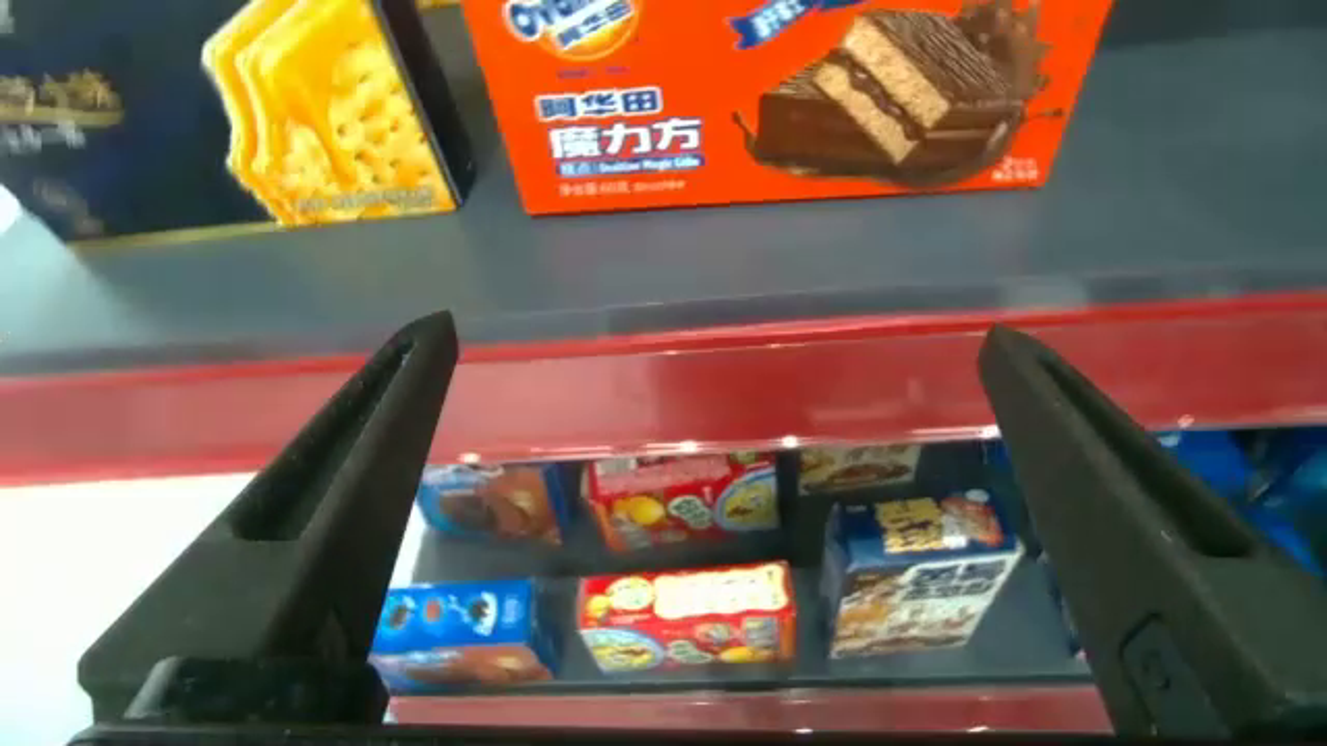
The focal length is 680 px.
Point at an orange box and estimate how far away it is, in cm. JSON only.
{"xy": [674, 104], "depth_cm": 21.8}
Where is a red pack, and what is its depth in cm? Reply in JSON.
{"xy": [666, 498], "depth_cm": 54.4}
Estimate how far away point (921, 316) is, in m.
0.210
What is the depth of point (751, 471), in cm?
53.5
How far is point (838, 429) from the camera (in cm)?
22.0
